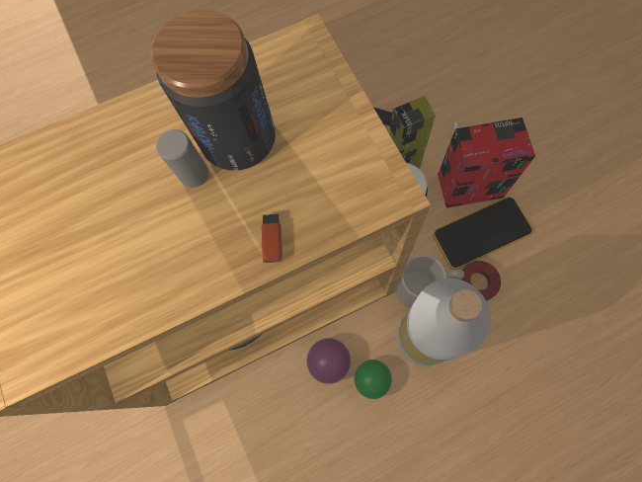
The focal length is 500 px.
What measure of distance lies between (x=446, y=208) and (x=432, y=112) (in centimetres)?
21.7

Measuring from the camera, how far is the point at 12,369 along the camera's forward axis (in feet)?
1.373

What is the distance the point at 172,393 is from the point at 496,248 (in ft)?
1.843

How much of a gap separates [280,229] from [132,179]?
0.481 ft

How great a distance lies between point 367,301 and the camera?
2.639 feet

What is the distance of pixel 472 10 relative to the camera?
974mm

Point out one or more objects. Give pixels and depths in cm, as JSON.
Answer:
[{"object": "jar", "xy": [214, 87], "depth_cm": 33.7}, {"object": "phone", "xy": [482, 232], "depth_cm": 83.4}, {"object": "box", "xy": [484, 161], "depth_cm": 70.3}]

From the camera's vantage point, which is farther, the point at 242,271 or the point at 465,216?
the point at 465,216

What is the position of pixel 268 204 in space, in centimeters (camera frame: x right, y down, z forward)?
(-4.7, -3.2, 44.6)

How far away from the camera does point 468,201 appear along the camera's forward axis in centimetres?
84.6

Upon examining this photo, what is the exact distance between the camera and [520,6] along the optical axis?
970 mm

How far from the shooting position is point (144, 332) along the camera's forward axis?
421mm

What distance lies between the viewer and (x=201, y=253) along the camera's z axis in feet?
1.434

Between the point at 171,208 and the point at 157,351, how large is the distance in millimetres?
232

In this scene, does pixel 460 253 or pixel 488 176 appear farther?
pixel 460 253

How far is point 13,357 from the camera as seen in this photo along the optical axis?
42.1cm

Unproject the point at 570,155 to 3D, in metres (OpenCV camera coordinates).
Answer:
(0.443, -0.152, 0.873)

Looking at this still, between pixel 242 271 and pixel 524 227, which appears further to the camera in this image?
pixel 524 227
